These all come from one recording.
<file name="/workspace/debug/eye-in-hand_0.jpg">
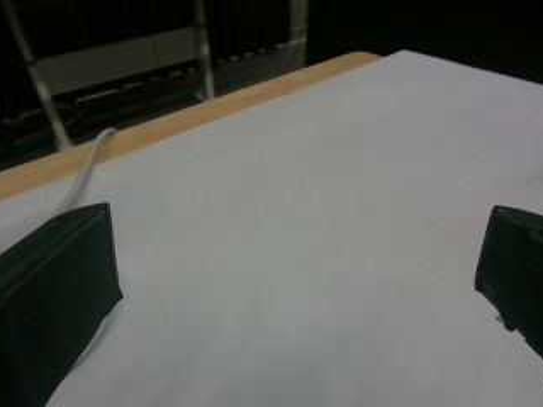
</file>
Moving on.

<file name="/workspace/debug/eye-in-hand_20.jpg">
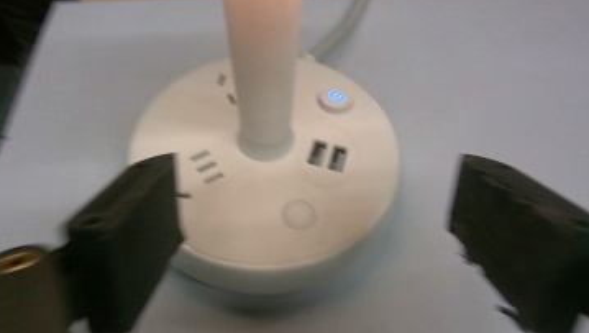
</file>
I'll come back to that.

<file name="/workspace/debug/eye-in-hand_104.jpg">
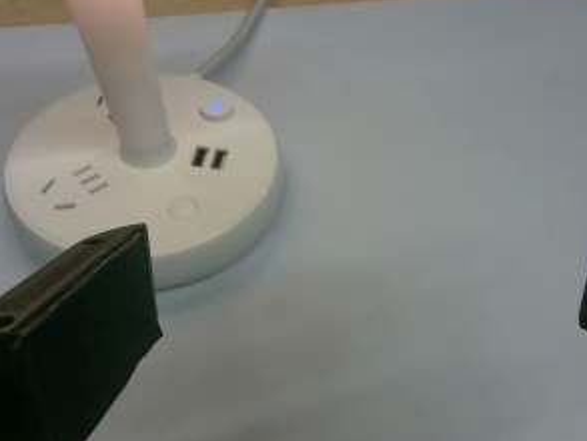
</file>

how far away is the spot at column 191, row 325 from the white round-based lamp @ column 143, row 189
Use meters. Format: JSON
{"result_m": 0.060}

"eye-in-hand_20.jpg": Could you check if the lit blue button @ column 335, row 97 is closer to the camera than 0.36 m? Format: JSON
{"result": true}

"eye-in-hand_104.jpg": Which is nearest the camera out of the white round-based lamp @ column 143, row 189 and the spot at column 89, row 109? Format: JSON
{"result": "white round-based lamp @ column 143, row 189"}

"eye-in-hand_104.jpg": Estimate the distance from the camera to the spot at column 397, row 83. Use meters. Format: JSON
{"result_m": 0.295}

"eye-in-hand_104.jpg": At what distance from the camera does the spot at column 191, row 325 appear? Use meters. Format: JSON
{"result_m": 0.183}

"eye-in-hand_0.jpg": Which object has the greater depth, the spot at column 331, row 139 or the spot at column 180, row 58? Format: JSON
{"result": "spot at column 180, row 58"}

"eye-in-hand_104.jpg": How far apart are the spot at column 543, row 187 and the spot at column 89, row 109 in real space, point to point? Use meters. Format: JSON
{"result_m": 0.248}

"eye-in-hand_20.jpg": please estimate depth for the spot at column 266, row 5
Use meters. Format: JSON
{"result_m": 0.095}

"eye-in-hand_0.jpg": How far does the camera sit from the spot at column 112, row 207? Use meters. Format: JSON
{"result_m": 0.336}

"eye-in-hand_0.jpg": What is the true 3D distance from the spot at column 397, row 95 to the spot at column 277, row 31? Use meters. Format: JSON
{"result_m": 1.989}

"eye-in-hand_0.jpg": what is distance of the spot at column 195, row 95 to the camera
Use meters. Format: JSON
{"result_m": 1.919}

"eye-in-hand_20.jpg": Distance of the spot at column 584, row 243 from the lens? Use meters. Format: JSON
{"result_m": 0.064}

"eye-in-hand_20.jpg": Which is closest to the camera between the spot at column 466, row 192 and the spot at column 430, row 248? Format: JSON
{"result": "spot at column 466, row 192"}

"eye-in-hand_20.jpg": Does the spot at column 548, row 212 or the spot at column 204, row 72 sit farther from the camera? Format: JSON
{"result": "spot at column 204, row 72"}

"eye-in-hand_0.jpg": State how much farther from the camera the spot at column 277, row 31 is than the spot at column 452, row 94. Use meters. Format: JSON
{"result_m": 1.761}

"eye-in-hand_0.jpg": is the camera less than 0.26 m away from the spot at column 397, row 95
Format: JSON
{"result": false}

